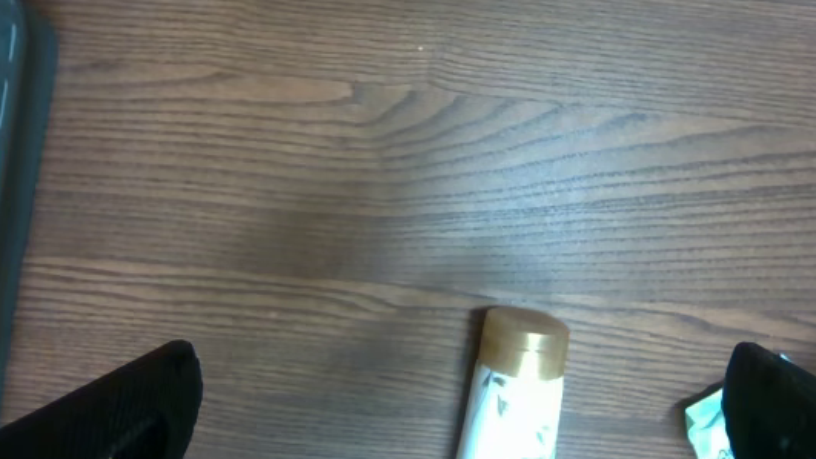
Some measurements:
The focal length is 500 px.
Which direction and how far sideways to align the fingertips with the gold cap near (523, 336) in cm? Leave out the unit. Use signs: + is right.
3.6
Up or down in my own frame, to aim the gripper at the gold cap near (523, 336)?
down
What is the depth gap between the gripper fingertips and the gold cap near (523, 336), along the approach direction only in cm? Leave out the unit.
13.0
